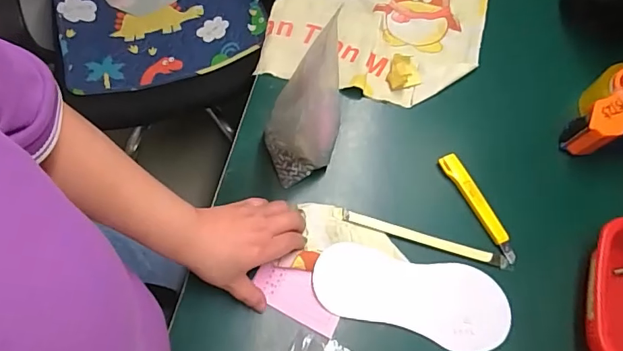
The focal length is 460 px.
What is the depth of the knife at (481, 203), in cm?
52.7
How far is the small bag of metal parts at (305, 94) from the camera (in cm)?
50.8
